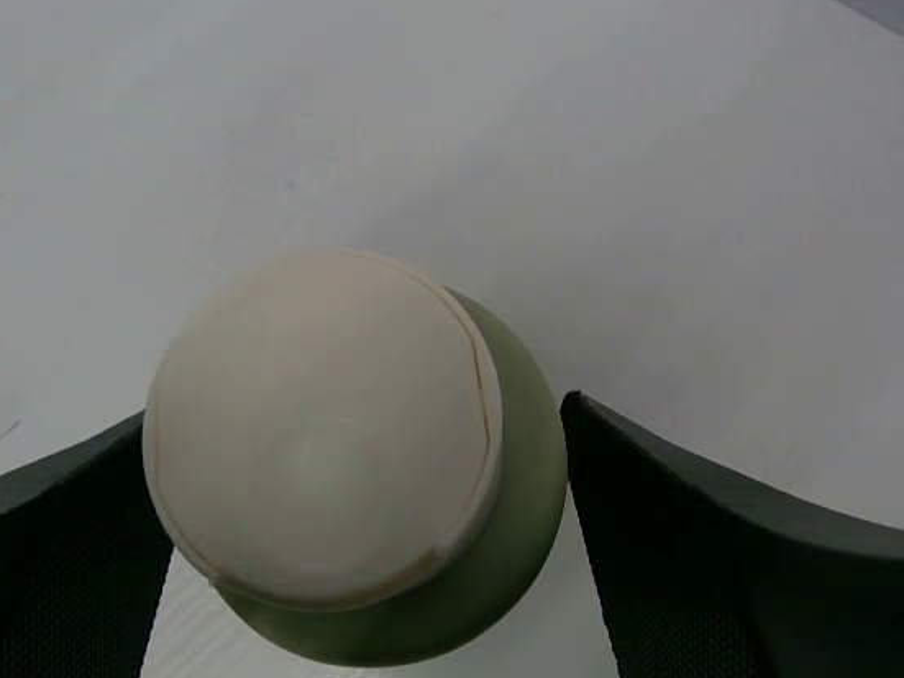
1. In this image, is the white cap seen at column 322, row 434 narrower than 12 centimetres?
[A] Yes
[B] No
A
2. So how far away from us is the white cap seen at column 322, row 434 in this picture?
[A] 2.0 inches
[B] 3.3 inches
B
